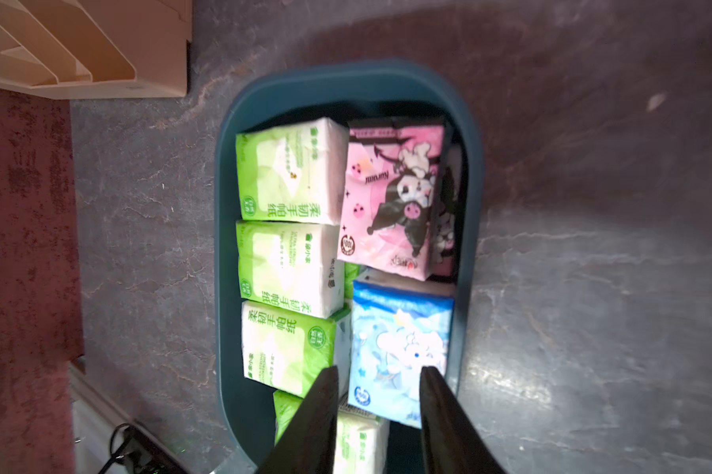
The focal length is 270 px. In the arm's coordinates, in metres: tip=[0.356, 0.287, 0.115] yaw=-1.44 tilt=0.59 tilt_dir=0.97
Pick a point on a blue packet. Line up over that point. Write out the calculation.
Blue packet: at (402, 321)
Going straight down, the gripper lands at: (414, 333)
Error right in the image ≈ -0.006 m
Error up in the image ≈ 0.005 m
Image right, in the arm's axes = (cos(yaw), sin(yaw)) = (cos(-1.44), sin(-1.44)) = (0.130, -0.991)
Image up, in the arm's axes = (-sin(yaw), cos(yaw)) = (0.991, 0.130)
Move = error right · image right + error up · image up = -0.006 · (0.130, -0.991) + 0.005 · (0.991, 0.130) = (0.004, 0.007) m
New position = tip + move = (0.356, 0.287) + (0.004, 0.007) = (0.360, 0.294) m
Length of the move = √(0.004² + 0.007²) = 0.008 m
Lined up before the move (within 0.02 m)? 0.008 < 0.02, so yes
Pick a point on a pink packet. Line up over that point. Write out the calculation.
Pink packet: at (394, 157)
Going straight down, the gripper lands at: (414, 333)
Error right in the image ≈ -0.011 m
Error up in the image ≈ 0.081 m
Image right, in the arm's axes = (cos(yaw), sin(yaw)) = (cos(-1.44), sin(-1.44)) = (0.130, -0.991)
Image up, in the arm's axes = (-sin(yaw), cos(yaw)) = (0.991, 0.130)
Move = error right · image right + error up · image up = -0.011 · (0.130, -0.991) + 0.081 · (0.991, 0.130) = (0.079, 0.021) m
New position = tip + move = (0.356, 0.287) + (0.079, 0.021) = (0.435, 0.308) m
Length of the move = √(0.079² + 0.021²) = 0.082 m
Lined up before the move (within 0.02 m)? 0.082 ≥ 0.02, so no
